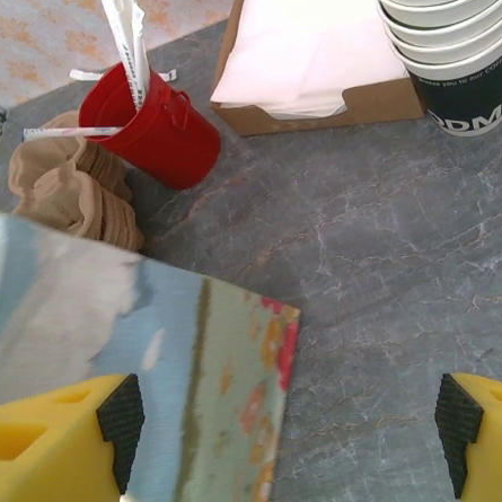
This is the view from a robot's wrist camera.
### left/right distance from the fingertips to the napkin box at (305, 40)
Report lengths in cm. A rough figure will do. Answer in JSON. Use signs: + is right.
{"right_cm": 2}

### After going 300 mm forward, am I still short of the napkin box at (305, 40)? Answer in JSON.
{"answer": true}

